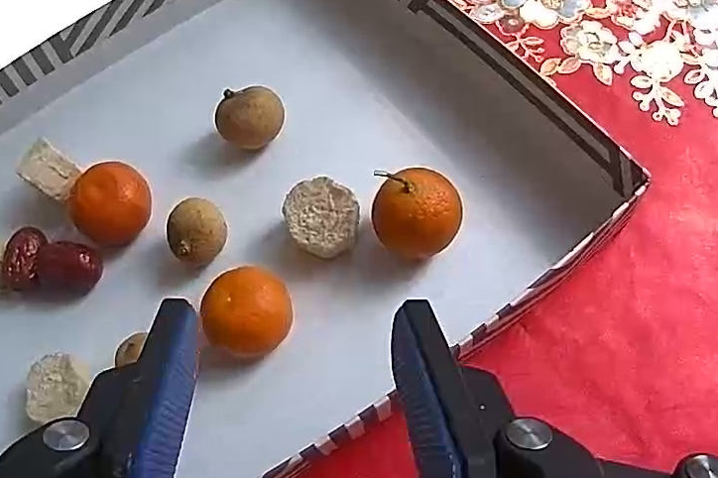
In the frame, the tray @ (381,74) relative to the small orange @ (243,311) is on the right.
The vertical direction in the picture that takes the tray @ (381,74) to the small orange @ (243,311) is down.
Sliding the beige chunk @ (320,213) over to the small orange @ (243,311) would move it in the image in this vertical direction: down.
